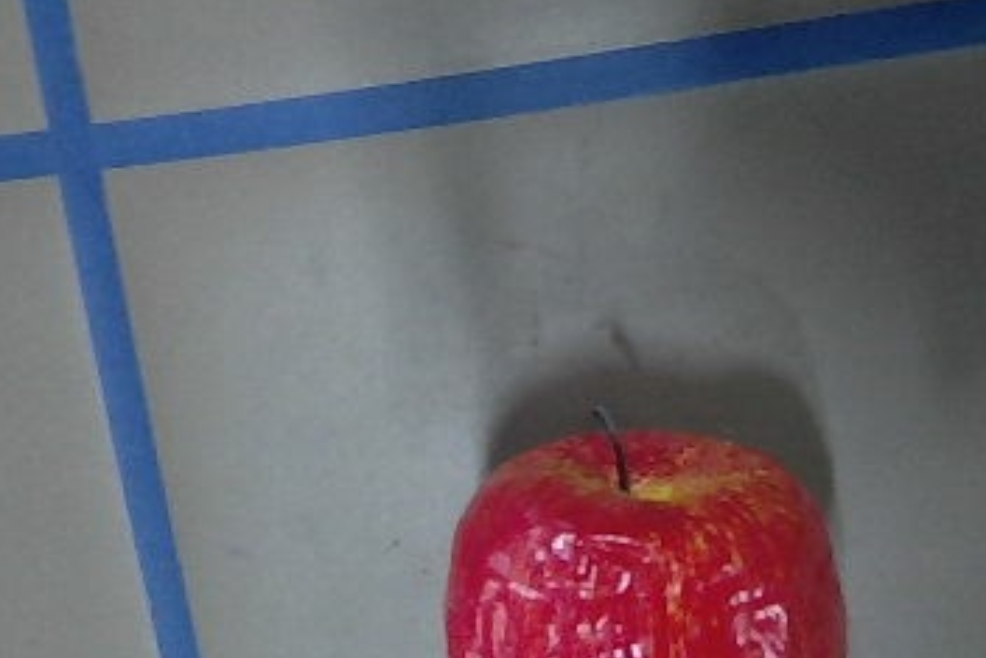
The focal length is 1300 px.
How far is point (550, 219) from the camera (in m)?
0.273
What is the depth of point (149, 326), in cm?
28.5
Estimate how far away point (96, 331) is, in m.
0.286
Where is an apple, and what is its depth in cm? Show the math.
Pixel: (645, 631)
Endpoints: (446, 637), (844, 637)
Apparent size = 844 − 446 = 398 px
True size ≈ 7.3 cm
Distance = focal length × true size / apparent size = 1300 × 7.3 / 398 = 23.8 cm
